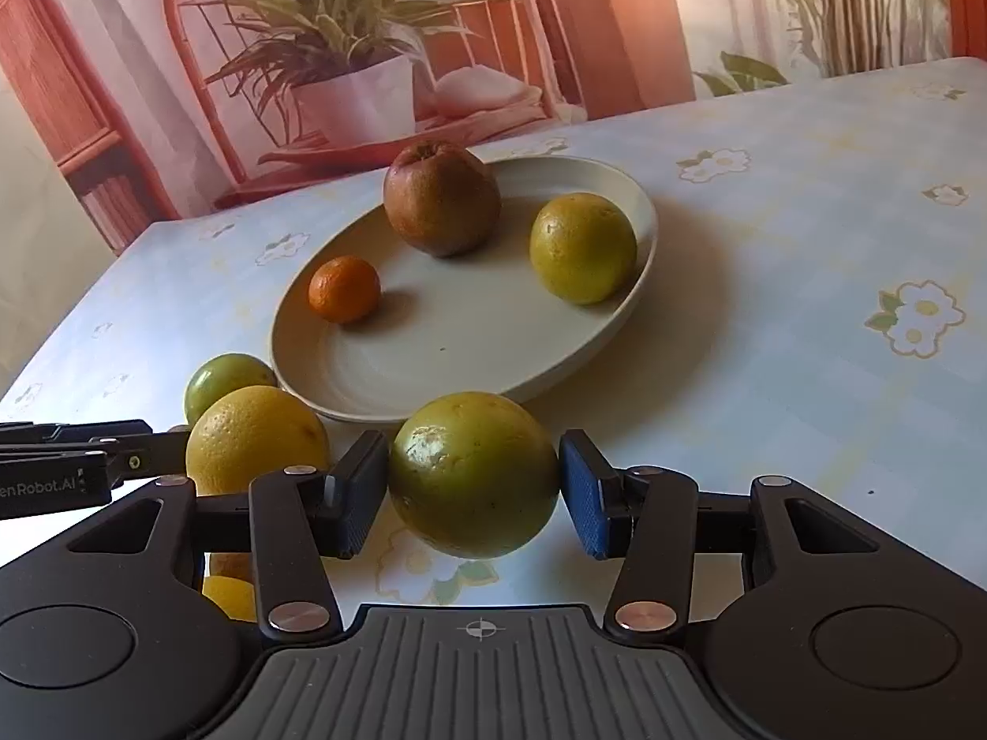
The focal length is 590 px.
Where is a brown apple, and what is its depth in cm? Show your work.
Pixel: (442, 201)
Opposite edges: (392, 164), (490, 234)
Size in pixels = √((490 − 392)² + (234 − 164)²) = 120 px
True size ≈ 6.4 cm
Depth = focal length × true size ÷ size in pixels = 590 × 6.4 ÷ 120 = 31.5 cm
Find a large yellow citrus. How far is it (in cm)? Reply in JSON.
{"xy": [257, 429], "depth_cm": 19.4}
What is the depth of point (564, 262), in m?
0.240
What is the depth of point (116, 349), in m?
0.403
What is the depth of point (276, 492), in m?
0.090
